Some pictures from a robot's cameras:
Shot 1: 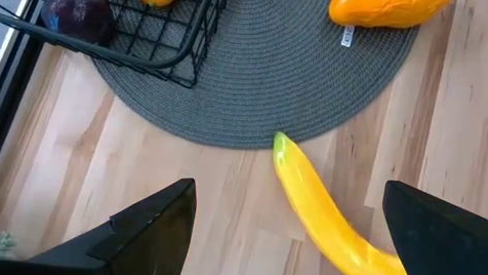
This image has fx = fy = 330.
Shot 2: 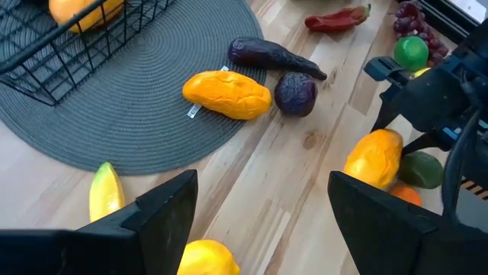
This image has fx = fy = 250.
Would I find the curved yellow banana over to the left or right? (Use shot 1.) right
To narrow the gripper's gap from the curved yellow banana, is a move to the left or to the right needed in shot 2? left
